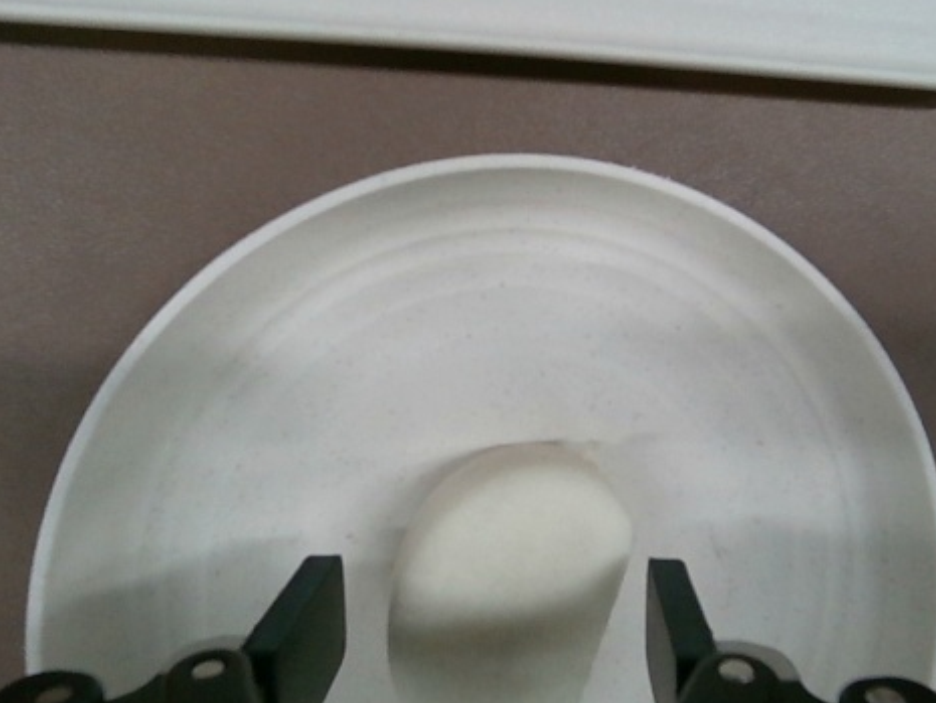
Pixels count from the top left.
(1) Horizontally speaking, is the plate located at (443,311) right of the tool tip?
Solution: no
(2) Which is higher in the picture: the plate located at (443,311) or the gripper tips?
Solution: the plate located at (443,311)
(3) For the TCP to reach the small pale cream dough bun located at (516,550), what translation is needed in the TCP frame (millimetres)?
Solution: right 5; up 18; back 5
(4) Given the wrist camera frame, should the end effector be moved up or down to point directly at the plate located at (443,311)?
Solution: up
